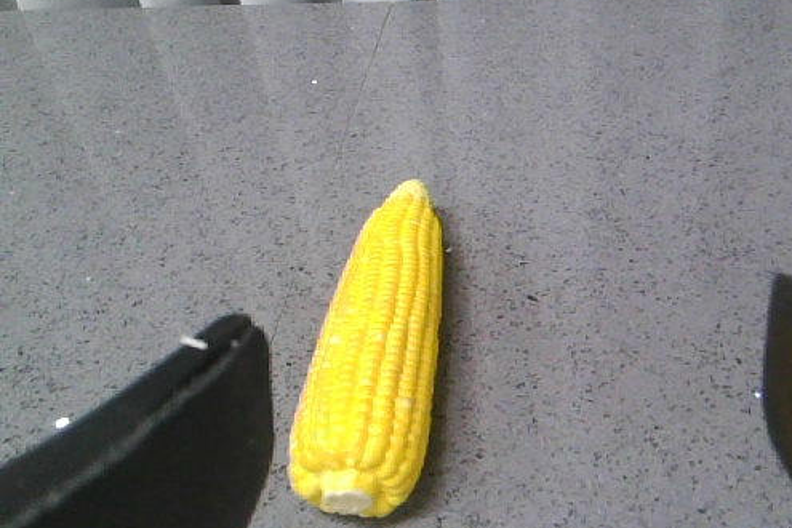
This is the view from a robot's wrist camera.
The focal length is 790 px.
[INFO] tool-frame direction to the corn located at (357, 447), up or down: down
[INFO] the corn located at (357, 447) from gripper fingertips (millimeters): 183
